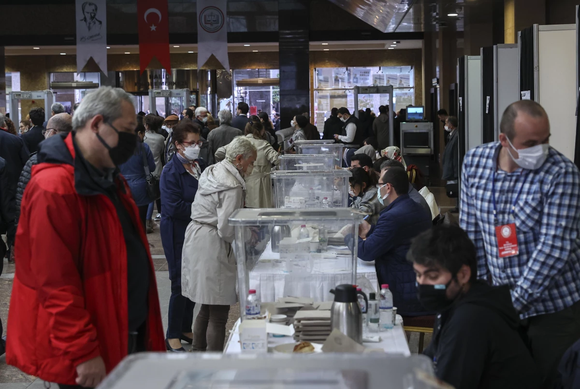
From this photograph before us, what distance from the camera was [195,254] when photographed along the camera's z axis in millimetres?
4316

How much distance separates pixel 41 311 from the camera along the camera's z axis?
215cm

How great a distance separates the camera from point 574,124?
6.23 metres

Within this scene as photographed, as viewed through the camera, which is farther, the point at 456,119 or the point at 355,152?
the point at 456,119

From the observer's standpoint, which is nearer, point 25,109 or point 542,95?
point 542,95

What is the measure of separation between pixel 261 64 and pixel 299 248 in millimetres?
18660

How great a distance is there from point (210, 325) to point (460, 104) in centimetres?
660

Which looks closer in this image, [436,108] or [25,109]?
[436,108]

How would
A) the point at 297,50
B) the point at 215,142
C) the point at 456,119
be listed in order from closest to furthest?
the point at 215,142
the point at 456,119
the point at 297,50

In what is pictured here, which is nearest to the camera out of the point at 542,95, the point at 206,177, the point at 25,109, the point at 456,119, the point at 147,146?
the point at 206,177

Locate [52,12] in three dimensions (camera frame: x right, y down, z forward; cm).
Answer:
(-607, -464, 1703)

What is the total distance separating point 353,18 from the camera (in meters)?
17.0

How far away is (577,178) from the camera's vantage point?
9.21ft

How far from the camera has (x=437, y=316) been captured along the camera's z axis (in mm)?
2568

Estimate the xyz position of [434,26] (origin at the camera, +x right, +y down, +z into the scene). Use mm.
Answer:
(3232, -3757, 14938)

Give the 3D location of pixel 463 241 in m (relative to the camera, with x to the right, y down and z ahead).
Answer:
(0.62, 0.17, 2.40)

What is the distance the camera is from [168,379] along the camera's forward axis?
1.38 meters

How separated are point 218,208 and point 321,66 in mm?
17998

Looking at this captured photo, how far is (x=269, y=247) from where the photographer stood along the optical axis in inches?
139

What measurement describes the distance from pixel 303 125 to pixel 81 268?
9.39 m

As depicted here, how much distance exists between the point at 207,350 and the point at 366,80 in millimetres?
18407

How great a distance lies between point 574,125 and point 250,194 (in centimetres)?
365

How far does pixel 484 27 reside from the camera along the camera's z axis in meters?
13.6
